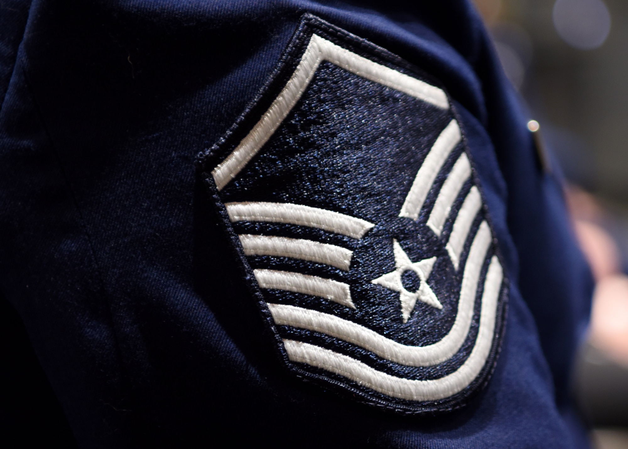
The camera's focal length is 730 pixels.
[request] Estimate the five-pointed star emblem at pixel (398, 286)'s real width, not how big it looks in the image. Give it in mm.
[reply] 22 mm
